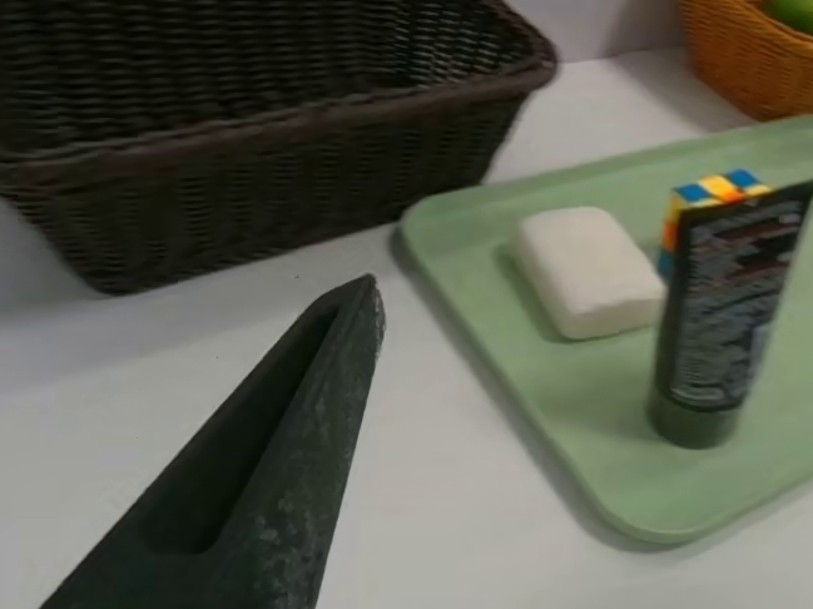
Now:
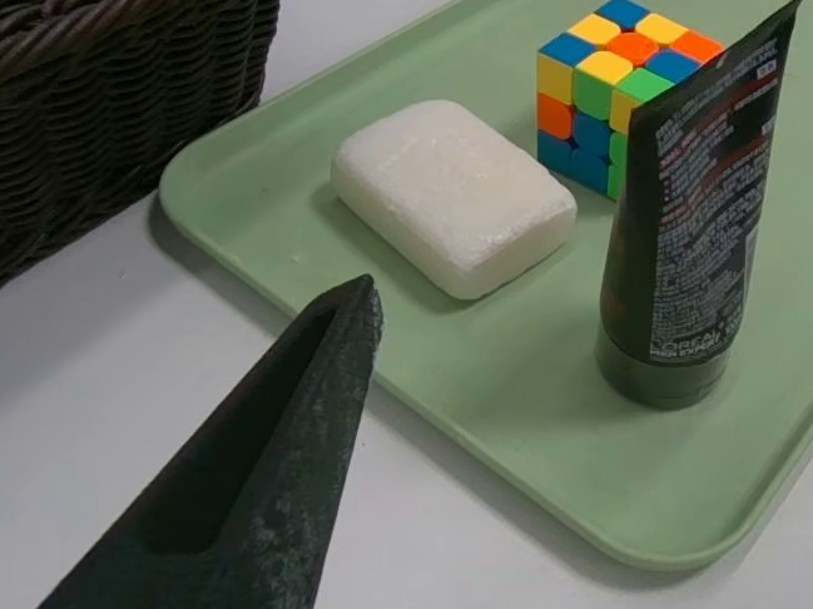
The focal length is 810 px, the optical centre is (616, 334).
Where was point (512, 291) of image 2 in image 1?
[604, 343]
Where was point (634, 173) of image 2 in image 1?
[678, 257]
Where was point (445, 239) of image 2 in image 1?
[567, 293]
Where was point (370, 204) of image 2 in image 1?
[529, 260]
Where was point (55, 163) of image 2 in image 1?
[351, 184]
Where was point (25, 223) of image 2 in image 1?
[320, 216]
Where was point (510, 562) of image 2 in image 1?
[535, 501]
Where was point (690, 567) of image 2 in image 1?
[654, 541]
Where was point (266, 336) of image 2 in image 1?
[434, 323]
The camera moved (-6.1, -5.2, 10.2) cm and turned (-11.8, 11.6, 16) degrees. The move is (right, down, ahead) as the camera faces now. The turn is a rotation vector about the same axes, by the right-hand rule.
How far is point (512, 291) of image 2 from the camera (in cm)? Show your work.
In image 1: (604, 343)
Lens distortion: small
Corrected for the turn = (604, 343) rotated by (11.8, -11.6, -16) degrees = (416, 201)
Parallax in x = 416 - 512 = -96 px
Pixels from centre = 416 - 616 = -200 px
Depth = (focal length * move right - pixels from centre * move ahead) / parallax = (810 * (-6.1) - (-200) * 10.2) / (-96) = (-4941 - (-2040)) / (-96) = -2901 / (-96) = 30.2 cm
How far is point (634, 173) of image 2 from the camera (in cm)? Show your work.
In image 1: (678, 257)
Lens distortion: small
Corrected for the turn = (678, 257) rotated by (11.8, -11.6, -16) degrees = (465, 92)
Parallax in x = 465 - 634 = -169 px
Pixels from centre = 465 - 616 = -151 px
Depth = (focal length * move right - pixels from centre * move ahead) / parallax = (810 * (-6.1) - (-151) * 10.2) / (-169) = (-4941 - (-1540.2)) / (-169) = -3400.8 / (-169) = 20.1 cm
